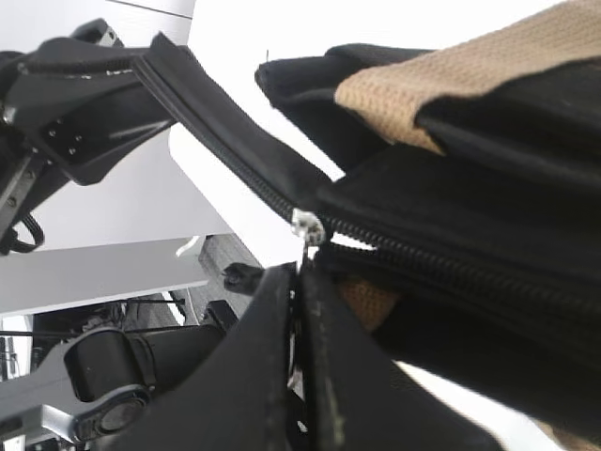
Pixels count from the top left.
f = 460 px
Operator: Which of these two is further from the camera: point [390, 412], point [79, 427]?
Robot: point [79, 427]
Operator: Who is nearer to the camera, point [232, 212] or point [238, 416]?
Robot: point [238, 416]
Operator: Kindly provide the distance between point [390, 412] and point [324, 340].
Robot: 0.9 in
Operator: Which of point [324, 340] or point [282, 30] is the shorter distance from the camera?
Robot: point [324, 340]
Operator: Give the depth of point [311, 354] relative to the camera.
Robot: 3.2 in
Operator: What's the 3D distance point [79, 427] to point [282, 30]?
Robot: 16.3 in
